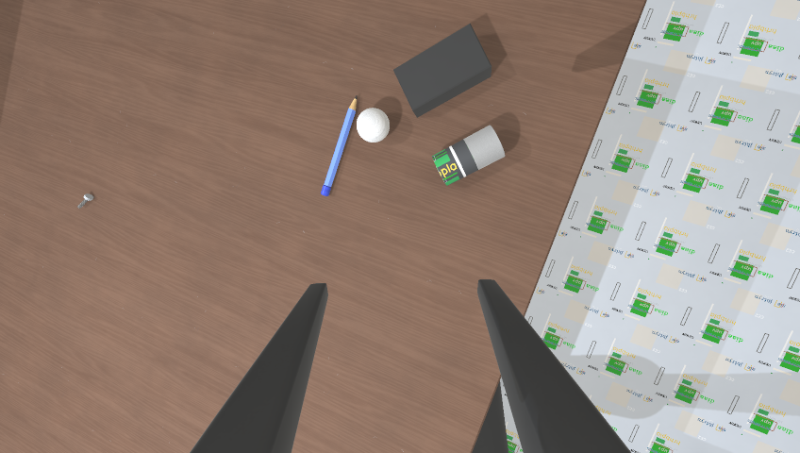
[INFO] fingertips → the block at 443,71: 24.9 cm.
[INFO] fingertip offset to the ball at 373,125: 2.5 cm to the left, 1.7 cm up, 22.5 cm forward.
[INFO] the battery at 469,155 distance (gripper tips): 20.0 cm.
[INFO] wrist-cam vertical offset from the tool axis to the spot at 276,104: 2.4 cm up.
[INFO] the pencil at 339,148 L-R distance from jaws: 6.5 cm to the left.
[INFO] gripper aim correction toward the spot at 386,111: 1.3 cm to the left, 2.2 cm up.
